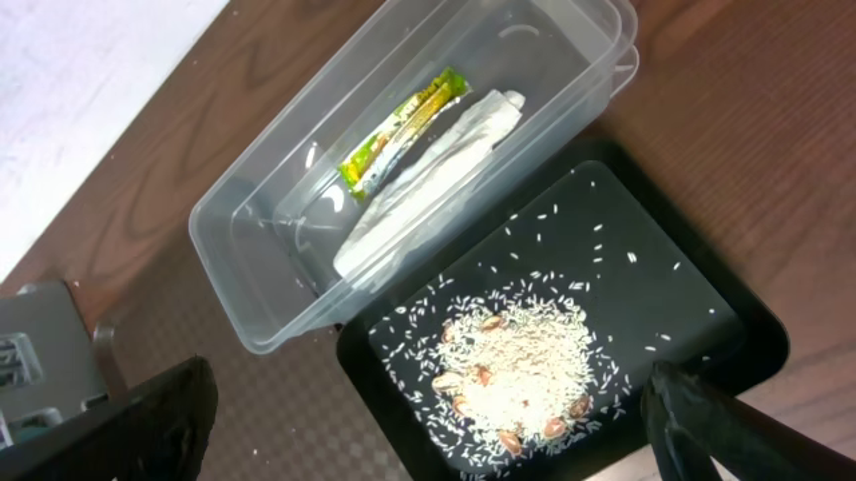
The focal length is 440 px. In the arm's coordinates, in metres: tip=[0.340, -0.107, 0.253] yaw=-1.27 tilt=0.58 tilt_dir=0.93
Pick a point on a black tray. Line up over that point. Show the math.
Black tray: at (652, 295)
Where the gripper would land: (546, 295)
Offset right in the picture ≈ 0.073 m
Offset up in the picture ≈ 0.002 m
Picture right, in the arm's axes = (cos(yaw), sin(yaw)) = (cos(-1.27), sin(-1.27)) = (0.296, -0.955)
Picture up, in the arm's axes = (-sin(yaw), cos(yaw)) = (0.955, 0.296)
Move = offset right · picture right + offset up · picture up = 0.073 · (0.296, -0.955) + 0.002 · (0.955, 0.296) = (0.024, -0.069) m
New position = tip + move = (0.340, -0.107) + (0.024, -0.069) = (0.364, -0.176) m
Distance to move = √(0.024² + (-0.069)²) = 0.073 m
Lined up before the move (within 0.02 m)? 0.073 ≥ 0.02, so no
